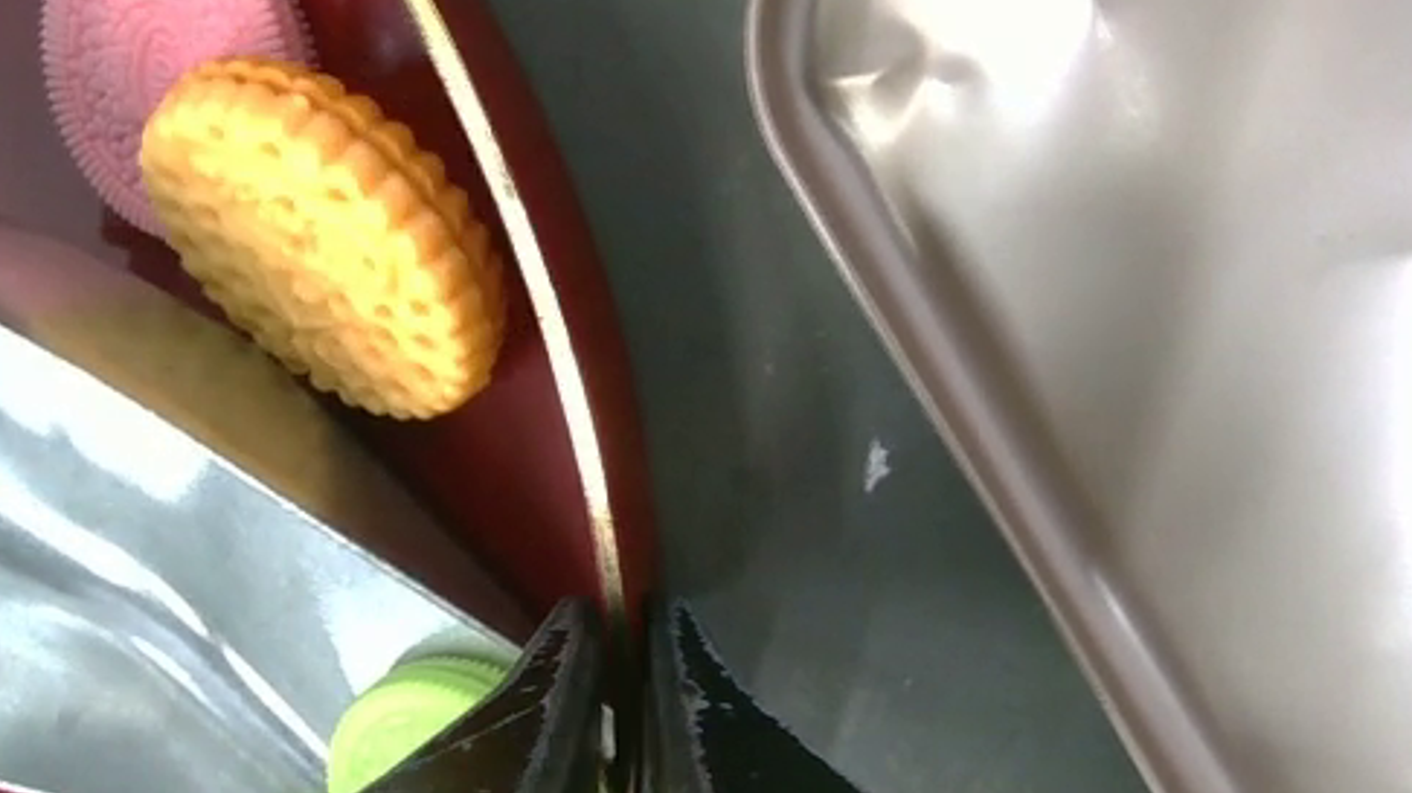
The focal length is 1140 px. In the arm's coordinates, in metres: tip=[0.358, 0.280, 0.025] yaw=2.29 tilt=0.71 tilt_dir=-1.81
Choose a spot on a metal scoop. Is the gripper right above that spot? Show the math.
Metal scoop: at (15, 544)
Spot straight below the gripper: (653, 595)
Gap right in the picture ~ -0.088 m
Gap up in the picture ~ 0.003 m
Picture right, in the arm's axes = (cos(yaw), sin(yaw)) = (cos(2.29), sin(2.29)) = (-0.659, 0.752)
Picture up, in the arm's axes = (-sin(yaw), cos(yaw)) = (-0.752, -0.659)
Move = gap right * picture right + gap up * picture up = -0.088 * (-0.659, 0.752) + 0.003 * (-0.752, -0.659) = (0.056, -0.068) m
Goal = tip + move = (0.358, 0.280) + (0.056, -0.068) = (0.414, 0.212) m
Distance to move = sqrt(0.056**2 + (-0.068)**2) = 0.088 m
Lined up (within 0.02 m)? 0.088 >= 0.02, so no
